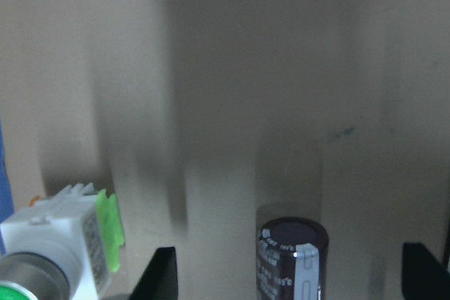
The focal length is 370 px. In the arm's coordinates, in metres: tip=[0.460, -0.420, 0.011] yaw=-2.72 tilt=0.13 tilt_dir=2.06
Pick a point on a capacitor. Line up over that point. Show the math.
Capacitor: pixel (291, 242)
Going straight down, the gripper lands at: (286, 253)
Offset right in the image ≈ 0.001 m
Offset up in the image ≈ 0.012 m
Image right, in the arm's axes = (cos(yaw), sin(yaw)) = (cos(-2.72), sin(-2.72)) = (-0.912, -0.409)
Image up, in the arm's axes = (-sin(yaw), cos(yaw)) = (0.409, -0.912)
Move = offset right × image right + offset up × image up = 0.001 × (-0.912, -0.409) + 0.012 × (0.409, -0.912) = (0.004, -0.011) m
Goal = tip + move = (0.460, -0.420) + (0.004, -0.011) = (0.464, -0.431) m
Distance to move = √(0.004² + (-0.011)²) = 0.012 m
Lined up already (within 0.02 m)? 0.012 < 0.02, so yes
